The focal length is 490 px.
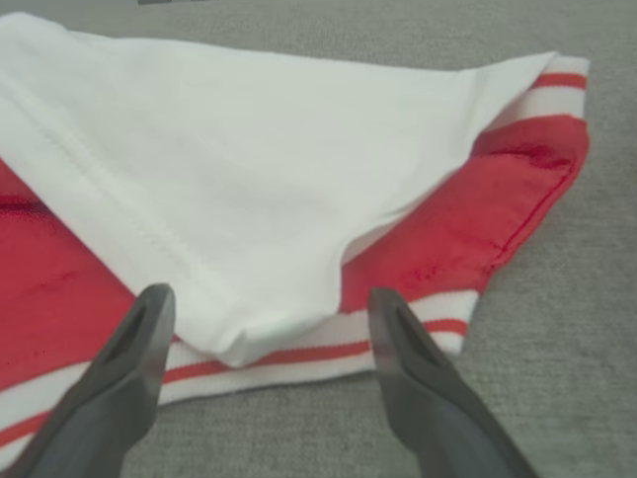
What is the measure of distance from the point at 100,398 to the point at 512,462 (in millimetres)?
60

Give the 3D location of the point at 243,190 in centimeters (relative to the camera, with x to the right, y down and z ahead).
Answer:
(-1.9, -1.2, 12.5)

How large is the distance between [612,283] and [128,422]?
0.394ft

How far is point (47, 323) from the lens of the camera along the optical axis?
0.11 m

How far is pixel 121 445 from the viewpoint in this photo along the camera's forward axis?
0.243 feet

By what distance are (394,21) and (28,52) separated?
0.17 m

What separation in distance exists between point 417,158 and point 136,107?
7.6 cm

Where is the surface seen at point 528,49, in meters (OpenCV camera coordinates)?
(0.086, -0.078, 0.217)

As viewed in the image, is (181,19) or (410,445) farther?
(181,19)

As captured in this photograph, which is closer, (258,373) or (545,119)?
(258,373)

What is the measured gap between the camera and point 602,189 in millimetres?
156

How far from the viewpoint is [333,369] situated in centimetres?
11.0

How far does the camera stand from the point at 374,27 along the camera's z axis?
0.24 m

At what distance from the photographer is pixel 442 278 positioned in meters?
0.12

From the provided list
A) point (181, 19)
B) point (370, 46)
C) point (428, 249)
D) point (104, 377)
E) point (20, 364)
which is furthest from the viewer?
point (181, 19)

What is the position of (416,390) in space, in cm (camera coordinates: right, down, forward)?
(1.6, 2.5, 8.1)

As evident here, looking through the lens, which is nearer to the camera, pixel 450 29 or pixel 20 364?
pixel 20 364

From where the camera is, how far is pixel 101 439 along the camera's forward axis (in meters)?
0.07

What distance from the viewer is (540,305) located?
0.416ft

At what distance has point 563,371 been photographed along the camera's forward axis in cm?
11.5

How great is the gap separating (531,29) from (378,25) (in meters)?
0.07

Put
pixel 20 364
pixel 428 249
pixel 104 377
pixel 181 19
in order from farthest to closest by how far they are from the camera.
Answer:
1. pixel 181 19
2. pixel 428 249
3. pixel 20 364
4. pixel 104 377
